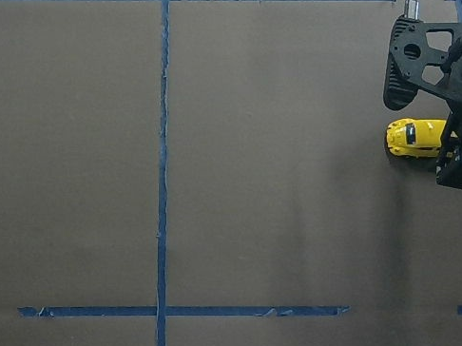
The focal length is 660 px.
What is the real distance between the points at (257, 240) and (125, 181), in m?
0.17
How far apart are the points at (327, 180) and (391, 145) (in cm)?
9.0
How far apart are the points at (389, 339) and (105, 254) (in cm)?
33.7
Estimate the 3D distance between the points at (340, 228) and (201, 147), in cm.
19.2
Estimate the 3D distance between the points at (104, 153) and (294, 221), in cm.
24.4
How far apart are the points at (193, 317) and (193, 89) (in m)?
0.28
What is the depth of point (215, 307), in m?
0.76
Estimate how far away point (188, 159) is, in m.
0.82
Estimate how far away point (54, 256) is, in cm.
77.9
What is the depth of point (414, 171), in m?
0.82
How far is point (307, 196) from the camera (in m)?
0.80
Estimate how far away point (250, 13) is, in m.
0.89
